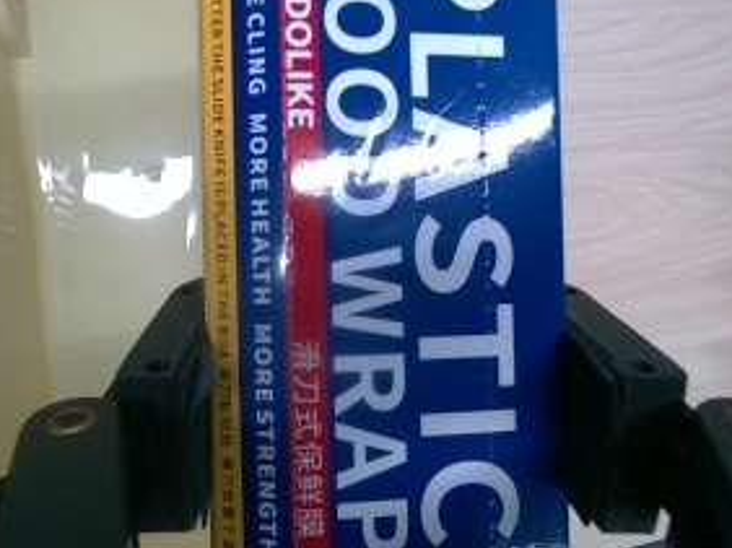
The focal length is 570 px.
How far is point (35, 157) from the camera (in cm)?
31.7
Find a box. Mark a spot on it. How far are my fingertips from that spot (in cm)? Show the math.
Where the fingertips would meet: at (365, 318), depth ≈ 11.4 cm
Box: at (382, 144), depth ≈ 8.3 cm
Ahead = object depth - fingertip depth = 8.3 - 11.4 = -3.1 cm
Right of the fingertips ≈ 0.0 cm
Down from the fingertips ≈ -2.7 cm
Distance = √(ahead² + right² + down²) = √((-3.1)² + 0.0² + (-2.7)²) = 4.1 cm
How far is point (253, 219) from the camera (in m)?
0.082
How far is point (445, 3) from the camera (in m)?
0.083
